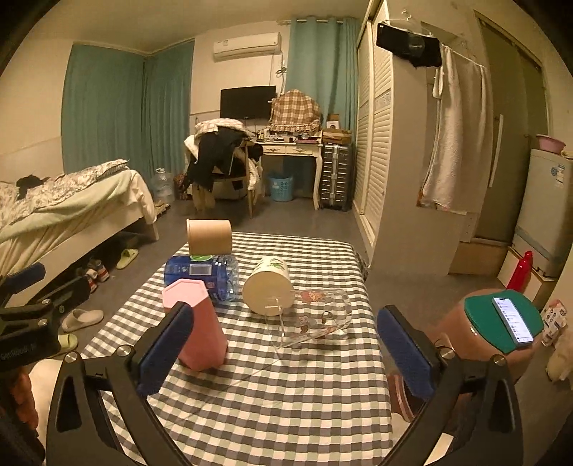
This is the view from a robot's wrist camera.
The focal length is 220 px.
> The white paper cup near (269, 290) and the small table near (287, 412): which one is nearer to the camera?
the small table
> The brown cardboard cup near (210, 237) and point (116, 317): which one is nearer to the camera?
point (116, 317)
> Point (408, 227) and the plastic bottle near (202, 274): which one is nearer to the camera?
the plastic bottle near (202, 274)
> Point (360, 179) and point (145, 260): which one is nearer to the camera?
point (145, 260)
